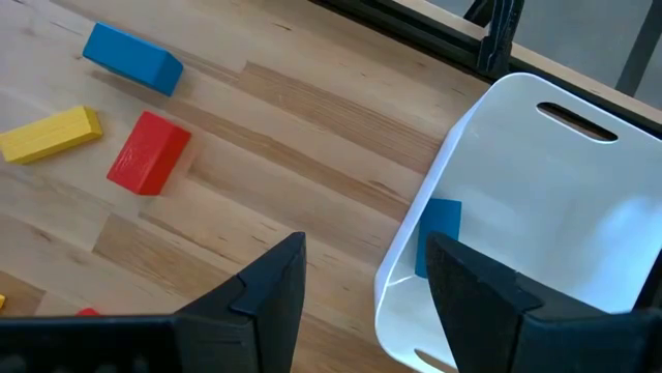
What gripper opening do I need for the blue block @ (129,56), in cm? Approximately 3 cm.
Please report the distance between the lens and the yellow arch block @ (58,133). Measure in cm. Roughly 27 cm.
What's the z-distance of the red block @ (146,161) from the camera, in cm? 26 cm, roughly.
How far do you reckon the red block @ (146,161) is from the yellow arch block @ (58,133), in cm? The distance is about 9 cm.
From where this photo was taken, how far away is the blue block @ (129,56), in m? 0.26 m from the camera.
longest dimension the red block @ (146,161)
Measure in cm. 6 cm end to end.
